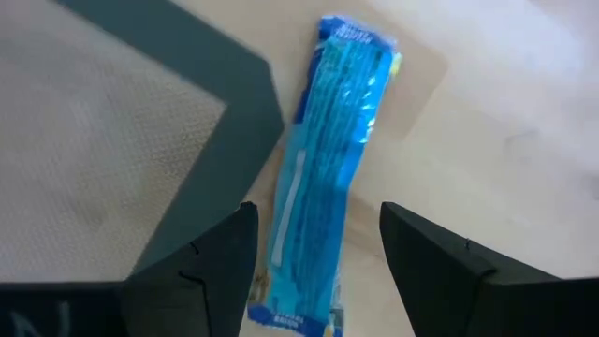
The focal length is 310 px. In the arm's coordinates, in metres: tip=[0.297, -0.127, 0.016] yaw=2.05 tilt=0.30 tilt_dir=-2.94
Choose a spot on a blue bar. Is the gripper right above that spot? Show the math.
Blue bar: pixel (329, 168)
Spot straight below the gripper: (327, 217)
Gap right in the image ≈ 0.000 m
Gap up in the image ≈ 0.018 m
Image right, in the arm's axes = (cos(yaw), sin(yaw)) = (cos(2.05), sin(2.05)) = (-0.461, 0.887)
Image up, in the arm's axes = (-sin(yaw), cos(yaw)) = (-0.887, -0.461)
Move = gap right × image right + gap up × image up = 0.000 × (-0.461, 0.887) + 0.018 × (-0.887, -0.461) = (-0.016, -0.008) m
Goal = tip + move = (0.297, -0.127) + (-0.016, -0.008) = (0.281, -0.135) m
Distance to move = √((-0.016)² + (-0.008)²) = 0.018 m
Lined up (within 0.02 m)? 0.018 < 0.02, so yes
